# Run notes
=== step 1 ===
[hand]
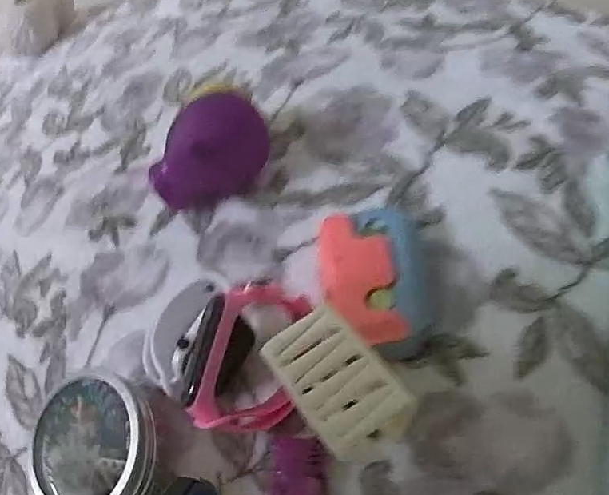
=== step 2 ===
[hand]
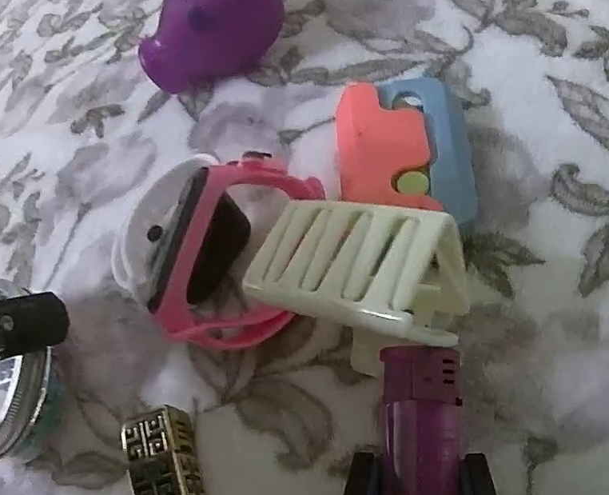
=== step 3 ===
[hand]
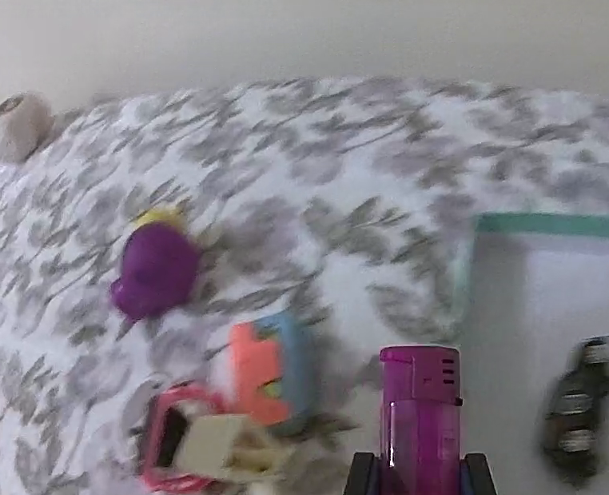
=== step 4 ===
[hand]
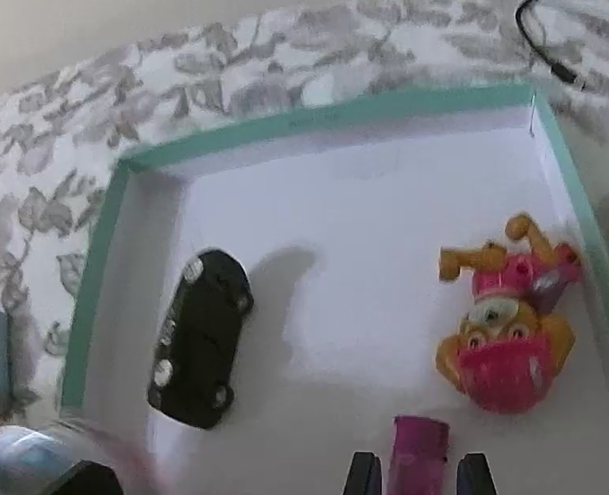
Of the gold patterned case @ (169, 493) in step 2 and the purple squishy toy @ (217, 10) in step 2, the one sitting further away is the purple squishy toy.
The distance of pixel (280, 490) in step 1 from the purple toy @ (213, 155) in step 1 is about 166mm.
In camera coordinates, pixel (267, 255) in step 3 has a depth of 344mm.
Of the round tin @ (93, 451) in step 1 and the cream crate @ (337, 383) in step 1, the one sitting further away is the round tin.
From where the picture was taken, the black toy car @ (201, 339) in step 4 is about 191mm away.
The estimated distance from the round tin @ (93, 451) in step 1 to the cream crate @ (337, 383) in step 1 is 115mm.
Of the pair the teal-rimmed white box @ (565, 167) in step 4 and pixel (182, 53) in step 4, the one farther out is pixel (182, 53) in step 4.
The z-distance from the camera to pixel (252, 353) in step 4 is 208mm.
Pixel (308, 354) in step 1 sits 163mm from the camera.
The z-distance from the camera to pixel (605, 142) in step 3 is 320mm.
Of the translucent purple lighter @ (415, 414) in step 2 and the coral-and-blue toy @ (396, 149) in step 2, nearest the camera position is the translucent purple lighter.
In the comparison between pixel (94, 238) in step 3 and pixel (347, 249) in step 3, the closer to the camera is pixel (347, 249) in step 3.
